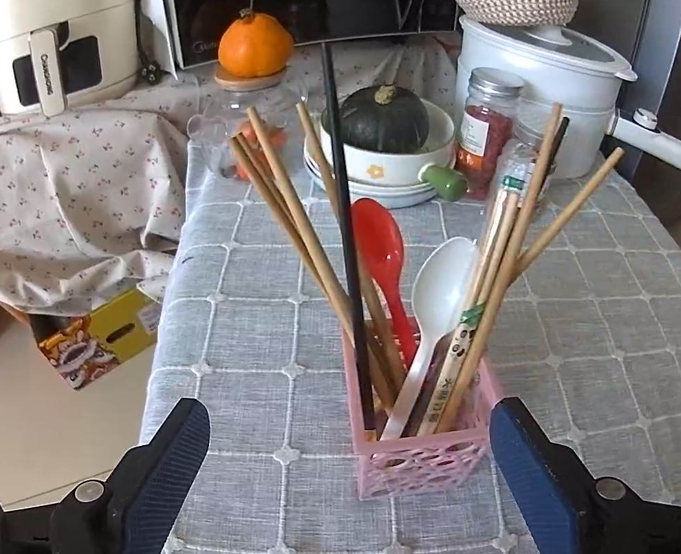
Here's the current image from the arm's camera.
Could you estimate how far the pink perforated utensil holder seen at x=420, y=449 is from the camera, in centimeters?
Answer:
~19.4 cm.
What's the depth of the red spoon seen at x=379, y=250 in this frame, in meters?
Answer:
~0.219 m.
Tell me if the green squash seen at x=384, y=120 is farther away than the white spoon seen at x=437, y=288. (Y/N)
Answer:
Y.
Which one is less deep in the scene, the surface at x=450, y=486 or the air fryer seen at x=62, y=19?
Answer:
The surface at x=450, y=486.
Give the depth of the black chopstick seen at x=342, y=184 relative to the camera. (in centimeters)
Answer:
~17.4 cm.
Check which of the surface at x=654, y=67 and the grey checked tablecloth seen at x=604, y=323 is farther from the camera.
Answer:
The surface at x=654, y=67.
